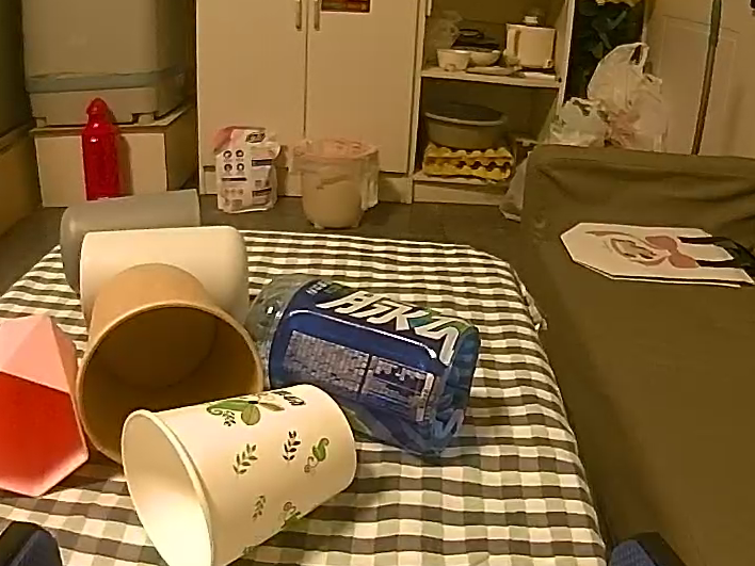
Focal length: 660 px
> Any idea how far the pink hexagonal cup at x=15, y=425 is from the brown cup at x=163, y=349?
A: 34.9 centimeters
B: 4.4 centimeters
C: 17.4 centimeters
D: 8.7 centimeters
D
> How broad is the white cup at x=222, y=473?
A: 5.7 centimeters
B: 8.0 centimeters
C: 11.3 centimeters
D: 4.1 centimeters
A
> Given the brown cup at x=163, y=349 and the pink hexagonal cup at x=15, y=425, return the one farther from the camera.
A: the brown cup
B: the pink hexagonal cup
A
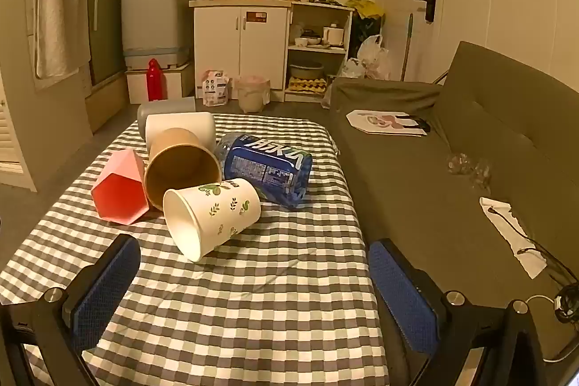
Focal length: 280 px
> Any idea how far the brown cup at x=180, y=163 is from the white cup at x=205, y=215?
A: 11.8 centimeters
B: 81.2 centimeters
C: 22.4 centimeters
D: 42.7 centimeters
A
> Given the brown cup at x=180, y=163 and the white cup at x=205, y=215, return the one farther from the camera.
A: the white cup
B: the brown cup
B
